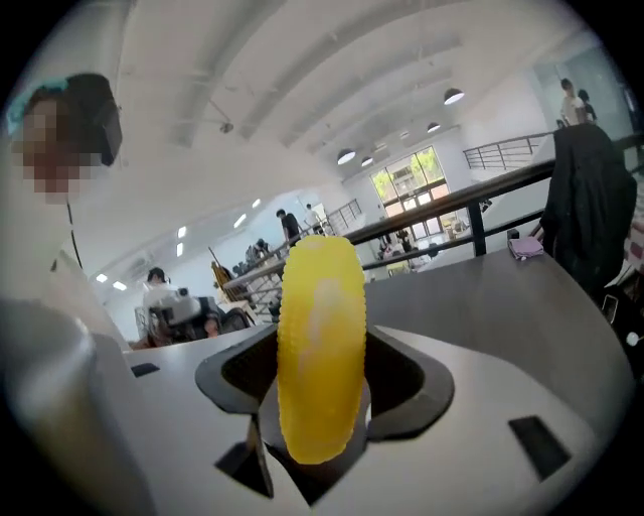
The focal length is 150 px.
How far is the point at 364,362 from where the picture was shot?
0.089 meters

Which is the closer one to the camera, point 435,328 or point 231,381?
point 231,381

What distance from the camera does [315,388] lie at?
0.079 meters

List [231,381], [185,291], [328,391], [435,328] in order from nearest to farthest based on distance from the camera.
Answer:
[231,381], [328,391], [185,291], [435,328]

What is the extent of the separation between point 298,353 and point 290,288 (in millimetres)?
41

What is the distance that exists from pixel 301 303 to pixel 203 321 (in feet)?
0.706

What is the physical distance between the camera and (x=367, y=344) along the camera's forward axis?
0.294 feet

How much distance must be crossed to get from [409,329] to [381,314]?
0.364 feet

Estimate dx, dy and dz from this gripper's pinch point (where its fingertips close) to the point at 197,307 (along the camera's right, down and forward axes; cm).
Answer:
(-17.1, 2.2, 6.7)

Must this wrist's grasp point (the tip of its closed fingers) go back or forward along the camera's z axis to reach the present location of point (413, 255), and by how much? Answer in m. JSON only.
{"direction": "forward", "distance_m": 0.537}

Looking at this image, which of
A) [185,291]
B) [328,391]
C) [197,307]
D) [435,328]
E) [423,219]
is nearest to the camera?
[328,391]

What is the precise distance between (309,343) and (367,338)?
3.8cm

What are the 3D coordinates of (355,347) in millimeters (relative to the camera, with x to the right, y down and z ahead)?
(20, 59, 87)

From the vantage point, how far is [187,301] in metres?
0.170

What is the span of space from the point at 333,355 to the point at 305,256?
0.213 ft

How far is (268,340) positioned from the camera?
3.47 inches

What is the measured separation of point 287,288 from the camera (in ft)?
0.319

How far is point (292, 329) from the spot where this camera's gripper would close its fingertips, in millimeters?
23

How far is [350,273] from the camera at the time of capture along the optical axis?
99mm

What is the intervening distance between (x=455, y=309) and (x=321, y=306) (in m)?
0.468

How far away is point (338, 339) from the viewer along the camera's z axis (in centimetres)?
8.5

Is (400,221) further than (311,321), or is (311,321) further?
(400,221)

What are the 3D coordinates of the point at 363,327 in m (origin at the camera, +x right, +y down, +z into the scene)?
(0.026, 0.047, 0.093)

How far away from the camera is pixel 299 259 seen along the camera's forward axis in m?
0.101

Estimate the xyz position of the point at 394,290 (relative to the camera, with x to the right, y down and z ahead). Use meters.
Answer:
(0.272, 0.139, 0.548)

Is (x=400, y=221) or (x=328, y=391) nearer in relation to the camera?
(x=328, y=391)

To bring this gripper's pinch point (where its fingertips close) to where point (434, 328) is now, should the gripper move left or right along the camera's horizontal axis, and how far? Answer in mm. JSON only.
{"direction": "right", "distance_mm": 305}
